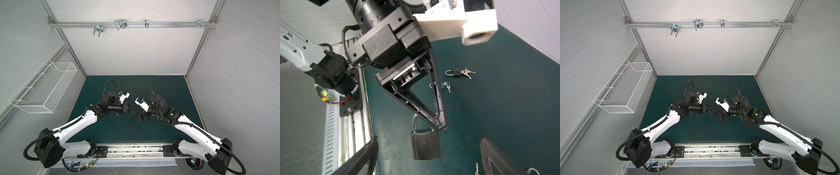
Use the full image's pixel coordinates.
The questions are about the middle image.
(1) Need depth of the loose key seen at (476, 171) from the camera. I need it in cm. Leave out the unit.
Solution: 26.1
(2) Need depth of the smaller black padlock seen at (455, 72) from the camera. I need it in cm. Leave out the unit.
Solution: 40.4
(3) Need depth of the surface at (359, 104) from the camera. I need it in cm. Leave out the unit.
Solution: 39.4
